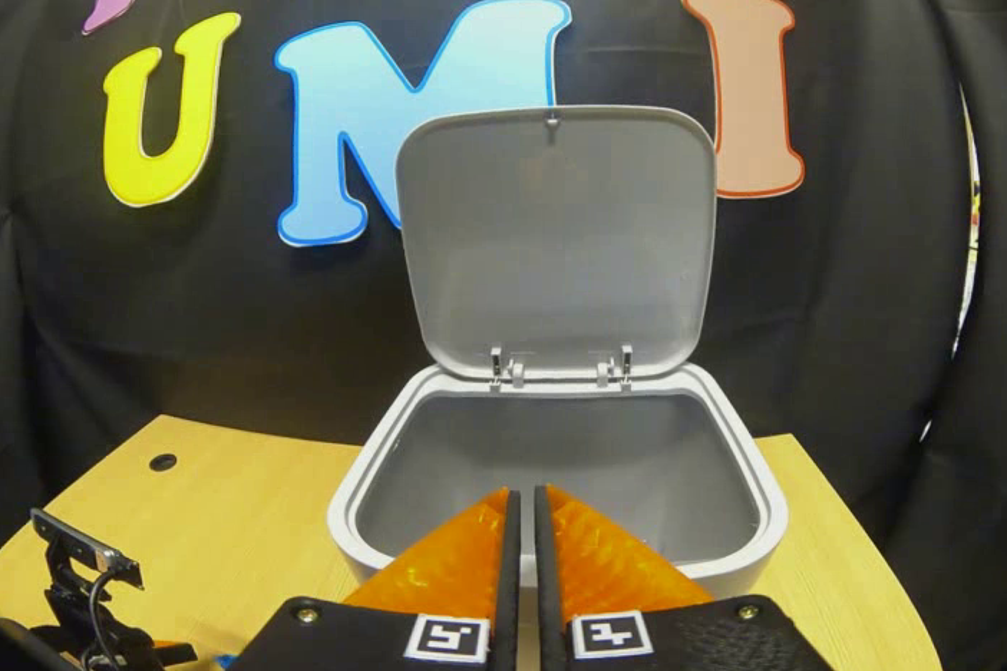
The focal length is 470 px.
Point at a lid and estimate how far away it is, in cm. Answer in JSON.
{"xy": [554, 195], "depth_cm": 24.2}
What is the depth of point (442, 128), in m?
0.224
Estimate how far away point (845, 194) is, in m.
0.463
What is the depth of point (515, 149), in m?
0.229
